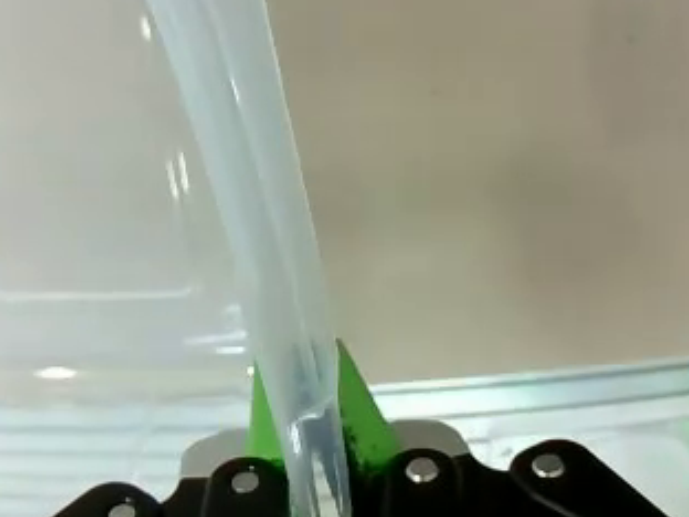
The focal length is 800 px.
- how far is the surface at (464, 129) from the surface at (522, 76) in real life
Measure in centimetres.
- about 3.4 centimetres
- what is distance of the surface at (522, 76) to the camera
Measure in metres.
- about 0.327 metres
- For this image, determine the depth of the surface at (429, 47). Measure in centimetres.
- about 32.1 centimetres
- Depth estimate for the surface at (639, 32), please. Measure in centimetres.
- about 31.5 centimetres
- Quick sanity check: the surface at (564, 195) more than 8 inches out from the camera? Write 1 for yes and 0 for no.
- 1
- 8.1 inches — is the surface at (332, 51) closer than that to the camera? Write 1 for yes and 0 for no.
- 0
